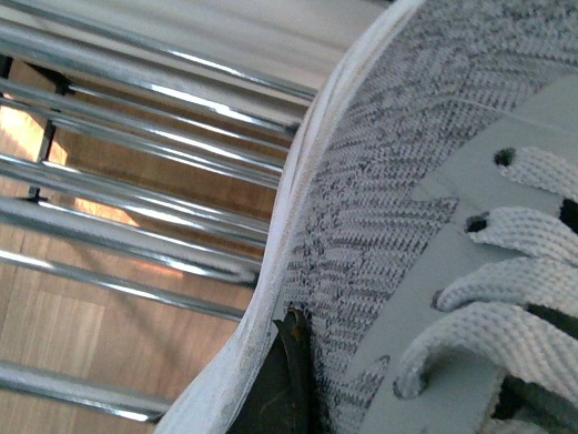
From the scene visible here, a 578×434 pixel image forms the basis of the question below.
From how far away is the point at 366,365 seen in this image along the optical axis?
69mm

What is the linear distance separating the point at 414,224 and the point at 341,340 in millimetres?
23

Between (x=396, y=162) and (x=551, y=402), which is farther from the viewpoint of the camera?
(x=396, y=162)

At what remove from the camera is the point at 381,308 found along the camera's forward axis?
0.236 feet

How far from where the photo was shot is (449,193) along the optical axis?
73 millimetres

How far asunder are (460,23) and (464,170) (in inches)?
1.33

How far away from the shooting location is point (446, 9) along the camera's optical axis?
0.093 m

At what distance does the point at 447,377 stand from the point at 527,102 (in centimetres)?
4.6

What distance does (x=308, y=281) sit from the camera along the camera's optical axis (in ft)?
0.297

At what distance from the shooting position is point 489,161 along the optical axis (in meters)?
0.072

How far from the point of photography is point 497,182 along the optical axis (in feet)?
0.228

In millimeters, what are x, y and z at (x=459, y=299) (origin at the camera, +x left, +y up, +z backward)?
(-24, -12, -64)

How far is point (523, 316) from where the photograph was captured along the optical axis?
0.058 meters

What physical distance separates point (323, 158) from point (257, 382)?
0.054 m

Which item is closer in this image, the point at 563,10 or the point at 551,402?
the point at 551,402

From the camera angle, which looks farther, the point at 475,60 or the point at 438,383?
the point at 475,60

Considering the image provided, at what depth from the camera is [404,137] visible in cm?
8.4

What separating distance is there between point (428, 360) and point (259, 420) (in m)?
0.026

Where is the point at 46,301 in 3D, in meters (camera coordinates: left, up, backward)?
(0.403, -0.140, -0.708)

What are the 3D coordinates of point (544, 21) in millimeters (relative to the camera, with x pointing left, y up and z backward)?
(-44, 34, -79)
